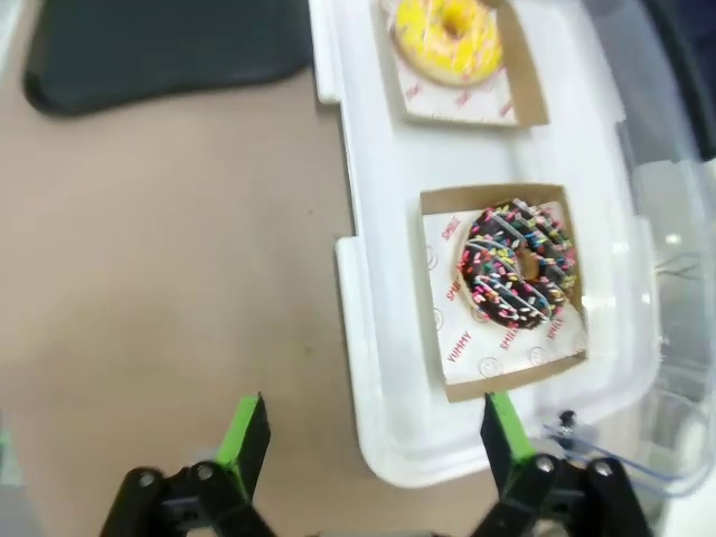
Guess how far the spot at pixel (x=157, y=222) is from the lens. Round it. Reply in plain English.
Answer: From the lens, the spot at pixel (x=157, y=222) is about 26 centimeters away.
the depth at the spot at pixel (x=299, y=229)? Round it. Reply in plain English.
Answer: The depth at the spot at pixel (x=299, y=229) is 26 centimeters.
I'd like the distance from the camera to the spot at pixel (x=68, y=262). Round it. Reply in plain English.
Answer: The spot at pixel (x=68, y=262) appears at a camera distance of 25 centimeters.
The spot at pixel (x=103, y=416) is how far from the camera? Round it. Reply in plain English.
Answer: The camera is separated from the spot at pixel (x=103, y=416) by 25 centimeters.
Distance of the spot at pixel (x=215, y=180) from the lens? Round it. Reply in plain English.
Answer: Along the camera's viewing axis, the spot at pixel (x=215, y=180) is 26 centimeters out.
